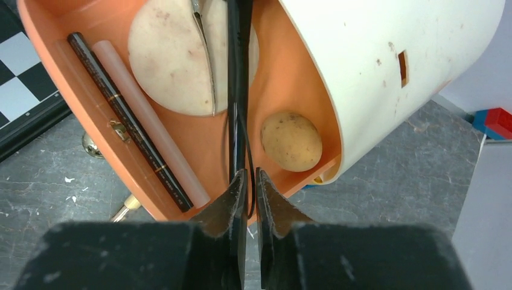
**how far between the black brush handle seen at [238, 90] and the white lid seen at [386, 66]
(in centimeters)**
My estimate is 9.1 cm.

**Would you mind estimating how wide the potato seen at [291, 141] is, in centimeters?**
Best guess: 4.8 cm.

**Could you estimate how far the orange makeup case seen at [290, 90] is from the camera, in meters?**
0.195 m or so.

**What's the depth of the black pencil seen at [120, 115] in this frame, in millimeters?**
About 165 mm.

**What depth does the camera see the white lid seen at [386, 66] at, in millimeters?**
Maybe 150 mm.

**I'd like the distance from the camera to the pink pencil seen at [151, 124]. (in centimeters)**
I'd estimate 17.5 cm.

